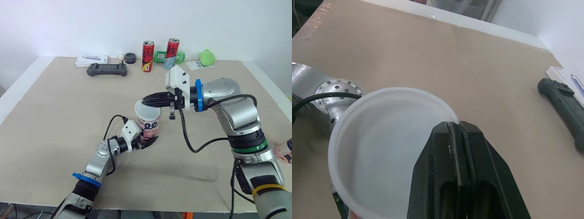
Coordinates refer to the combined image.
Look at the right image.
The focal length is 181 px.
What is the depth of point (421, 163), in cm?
6.8
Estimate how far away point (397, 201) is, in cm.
8.7
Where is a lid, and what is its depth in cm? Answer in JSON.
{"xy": [383, 150], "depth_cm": 9.7}
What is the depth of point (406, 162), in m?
0.099
